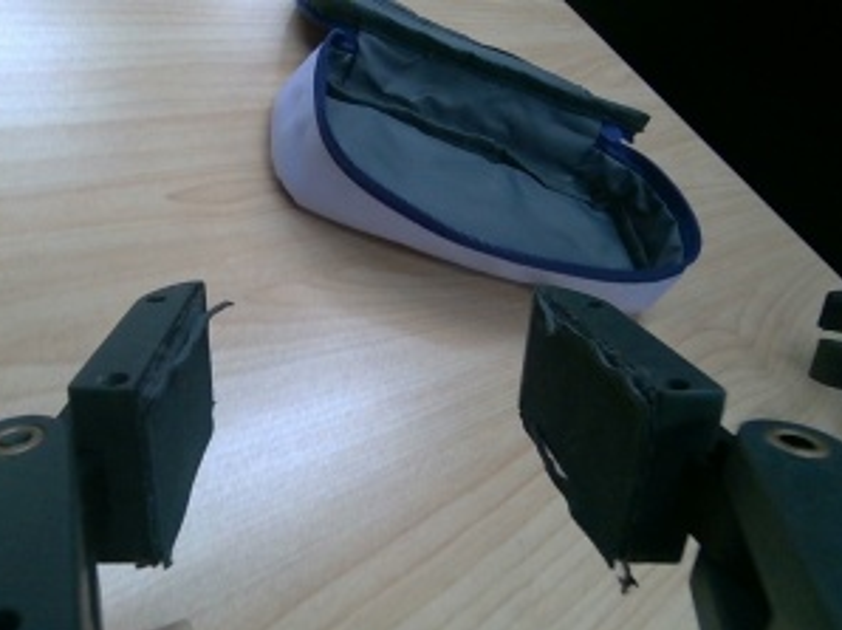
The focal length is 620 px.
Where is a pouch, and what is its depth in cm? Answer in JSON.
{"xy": [456, 153], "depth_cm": 33.9}
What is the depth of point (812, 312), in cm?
41.7
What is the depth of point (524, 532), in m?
0.227
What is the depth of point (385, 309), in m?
0.263
